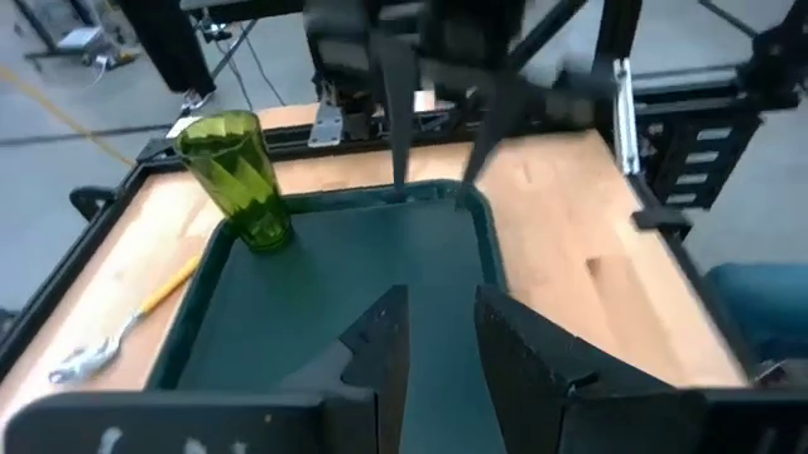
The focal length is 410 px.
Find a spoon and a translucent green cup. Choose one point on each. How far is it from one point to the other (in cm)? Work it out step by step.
Spoon: at (91, 357), depth ≈ 44.0 cm
Translucent green cup: at (220, 144), depth ≈ 45.3 cm
Offset in the image plane ≈ 27.1 cm
Depth offset = 45.3 - 44.0 = 1.3 cm
Straight-line distance = sqrt(offset in the image plane^2 + depth offset^2) = sqrt(27.1^2 + 1.3^2) = 27.1 cm
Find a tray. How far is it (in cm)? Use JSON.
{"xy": [273, 303], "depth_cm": 46.2}
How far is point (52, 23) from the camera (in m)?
3.729
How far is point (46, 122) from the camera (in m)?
2.876
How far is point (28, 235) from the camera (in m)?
2.020
